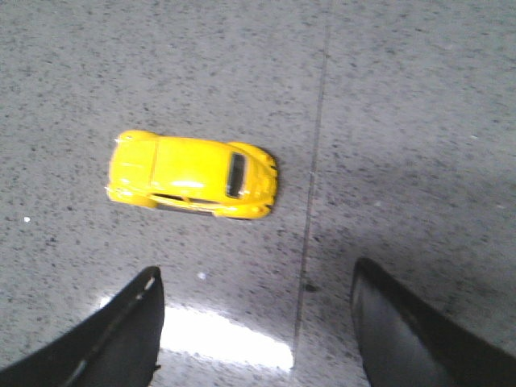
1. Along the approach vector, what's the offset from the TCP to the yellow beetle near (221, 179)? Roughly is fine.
Approximately 11 centimeters
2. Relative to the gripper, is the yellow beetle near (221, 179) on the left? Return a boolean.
True
